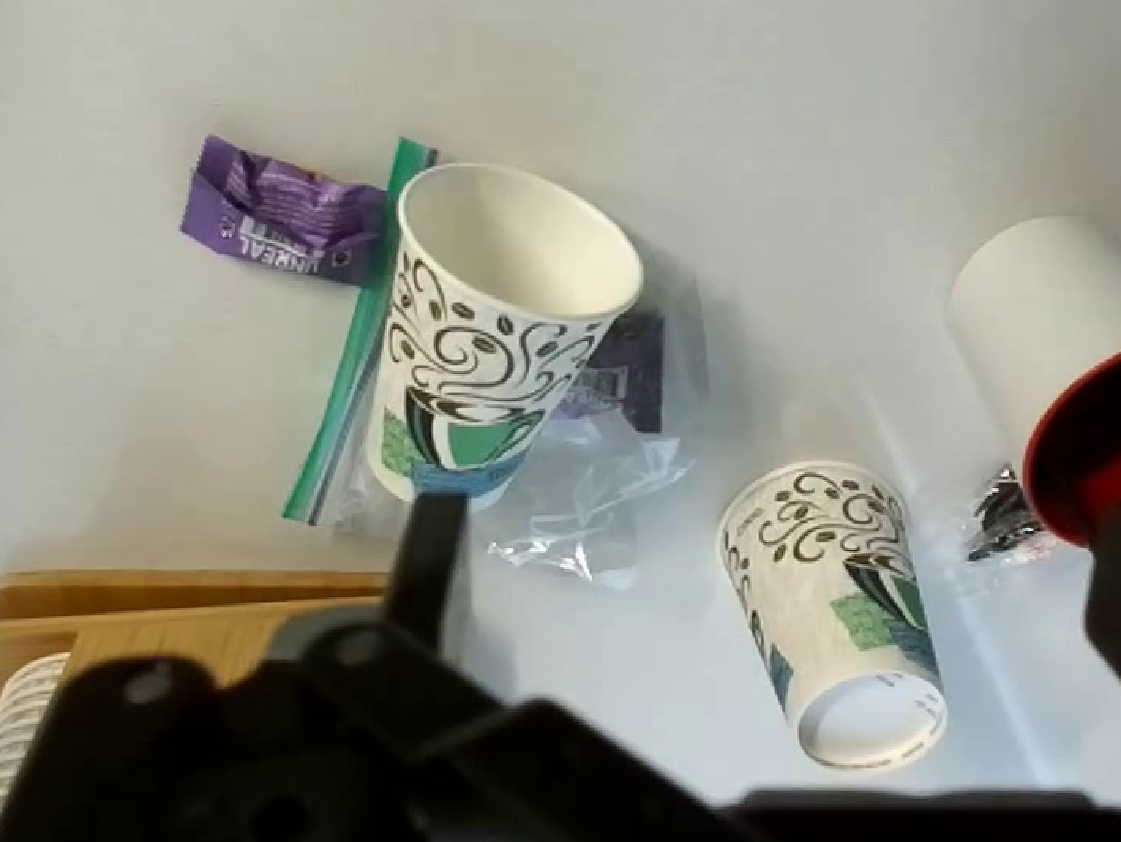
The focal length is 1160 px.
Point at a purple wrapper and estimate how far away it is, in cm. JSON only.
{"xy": [294, 220], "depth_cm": 43.2}
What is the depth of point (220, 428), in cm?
50.3
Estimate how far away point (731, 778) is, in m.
0.64
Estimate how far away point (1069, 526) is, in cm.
40.5
